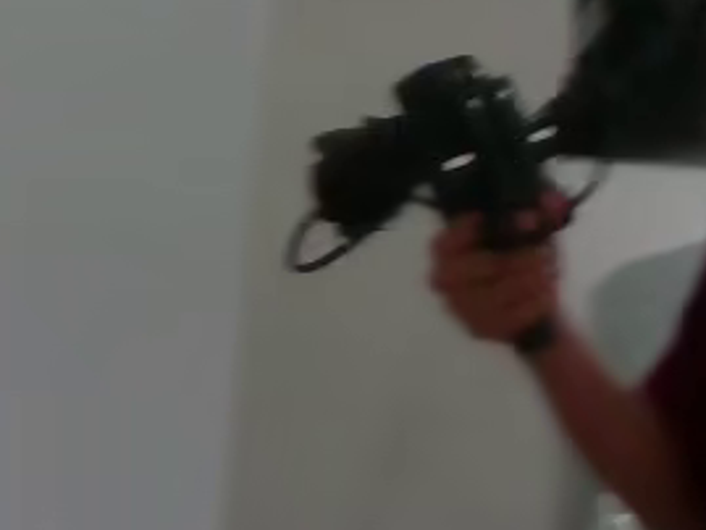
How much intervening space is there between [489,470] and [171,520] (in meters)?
1.186

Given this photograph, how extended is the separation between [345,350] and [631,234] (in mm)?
2518

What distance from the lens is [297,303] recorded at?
6.598 feet

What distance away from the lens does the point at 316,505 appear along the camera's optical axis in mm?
1956

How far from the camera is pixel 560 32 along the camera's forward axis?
210.9cm

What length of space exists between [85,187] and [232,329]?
0.109 metres

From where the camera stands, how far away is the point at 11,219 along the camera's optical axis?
0.832 meters

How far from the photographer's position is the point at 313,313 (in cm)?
200.9

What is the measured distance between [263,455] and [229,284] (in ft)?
3.720

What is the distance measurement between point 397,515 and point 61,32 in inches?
47.32

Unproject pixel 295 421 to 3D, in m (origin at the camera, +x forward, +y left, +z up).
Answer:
(1.977, 0.071, -0.192)

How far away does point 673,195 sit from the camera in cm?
446.9

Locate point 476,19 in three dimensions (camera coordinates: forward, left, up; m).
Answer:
(2.114, -0.160, 0.322)

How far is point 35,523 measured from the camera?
0.809 metres

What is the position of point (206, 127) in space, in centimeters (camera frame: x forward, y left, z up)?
(86.8, 8.0, 7.5)

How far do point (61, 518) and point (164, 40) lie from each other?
0.264m

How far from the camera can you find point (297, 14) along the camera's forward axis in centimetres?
210.2

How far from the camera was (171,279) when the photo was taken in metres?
0.848
